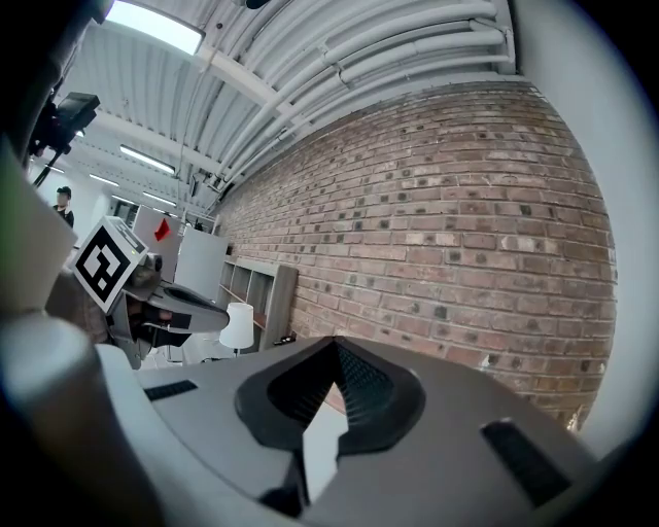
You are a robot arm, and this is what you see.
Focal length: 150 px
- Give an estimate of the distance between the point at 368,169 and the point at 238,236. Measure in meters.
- Around 1.54m, point to point.
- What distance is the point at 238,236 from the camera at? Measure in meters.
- Maybe 1.60m.
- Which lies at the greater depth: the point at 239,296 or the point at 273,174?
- The point at 273,174 is the more distant one.
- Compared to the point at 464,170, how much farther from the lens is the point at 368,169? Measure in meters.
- Approximately 0.27m.
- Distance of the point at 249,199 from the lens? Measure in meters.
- Close to 1.66m.
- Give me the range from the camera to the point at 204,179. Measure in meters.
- That's 2.41m.
